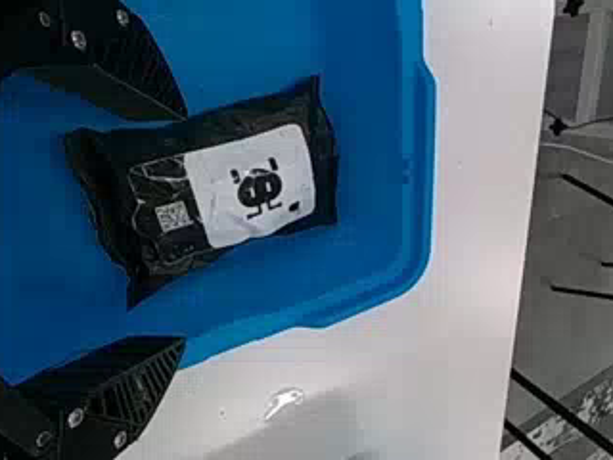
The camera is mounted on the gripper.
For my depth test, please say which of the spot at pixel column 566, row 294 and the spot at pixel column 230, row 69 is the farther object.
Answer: The spot at pixel column 566, row 294 sits farther back.
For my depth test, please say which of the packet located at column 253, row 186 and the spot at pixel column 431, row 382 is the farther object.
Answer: The spot at pixel column 431, row 382 sits farther back.
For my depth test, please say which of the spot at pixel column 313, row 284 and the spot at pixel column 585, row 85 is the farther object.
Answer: The spot at pixel column 585, row 85 sits farther back.
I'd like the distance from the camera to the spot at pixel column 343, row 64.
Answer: The depth is 23 cm.
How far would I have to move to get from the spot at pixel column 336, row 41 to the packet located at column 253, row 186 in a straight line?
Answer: Estimated: 9 cm.
